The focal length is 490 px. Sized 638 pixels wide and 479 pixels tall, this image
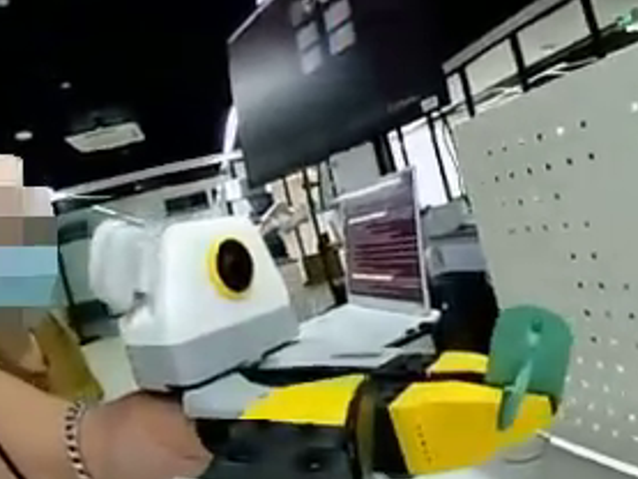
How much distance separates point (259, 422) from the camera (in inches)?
3.97

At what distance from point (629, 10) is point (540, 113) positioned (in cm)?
351.8

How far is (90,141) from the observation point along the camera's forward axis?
213.22 inches

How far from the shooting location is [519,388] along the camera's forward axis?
0.131 metres

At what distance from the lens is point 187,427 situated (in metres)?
0.184

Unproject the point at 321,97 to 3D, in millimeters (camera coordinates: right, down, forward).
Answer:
(-2, -239, 821)

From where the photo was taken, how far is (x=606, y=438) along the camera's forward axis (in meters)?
0.383

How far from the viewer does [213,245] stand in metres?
0.201

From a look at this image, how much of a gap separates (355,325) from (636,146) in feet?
2.238

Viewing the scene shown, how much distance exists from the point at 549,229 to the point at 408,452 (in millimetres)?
303

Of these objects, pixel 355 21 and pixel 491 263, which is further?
pixel 355 21

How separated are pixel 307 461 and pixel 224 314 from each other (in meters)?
0.118

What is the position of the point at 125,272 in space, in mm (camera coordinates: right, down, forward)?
(-86, 17, 201)

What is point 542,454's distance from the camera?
466 millimetres

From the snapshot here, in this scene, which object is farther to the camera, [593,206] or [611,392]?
[611,392]

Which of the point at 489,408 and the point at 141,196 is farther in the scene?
the point at 141,196

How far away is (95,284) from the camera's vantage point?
0.200 meters

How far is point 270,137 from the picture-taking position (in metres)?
0.990

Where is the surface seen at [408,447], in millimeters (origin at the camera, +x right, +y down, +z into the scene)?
(22, 64, 140)

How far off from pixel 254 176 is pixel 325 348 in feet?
2.937

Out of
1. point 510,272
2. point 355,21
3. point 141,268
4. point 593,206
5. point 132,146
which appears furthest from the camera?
point 132,146

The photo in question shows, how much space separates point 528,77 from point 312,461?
4.655 metres

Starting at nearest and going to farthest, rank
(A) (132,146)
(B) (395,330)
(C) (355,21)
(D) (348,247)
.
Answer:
(C) (355,21)
(B) (395,330)
(D) (348,247)
(A) (132,146)
